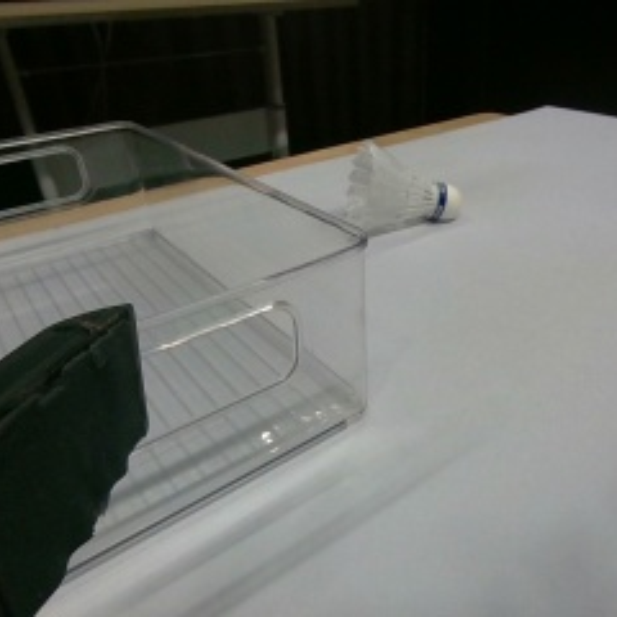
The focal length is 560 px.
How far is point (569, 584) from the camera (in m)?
0.168
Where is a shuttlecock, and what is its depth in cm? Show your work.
Location: (397, 194)
Edge pixels: (349, 178), (433, 223)
Apparent size = √((433 − 349)² + (223 − 178)²) = 95 px
Actual size ≈ 7.0 cm
Depth = focal length × actual size / apparent size = 560 × 7.0 / 95 = 41.3 cm
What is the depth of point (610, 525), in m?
0.185
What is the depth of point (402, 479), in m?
0.203
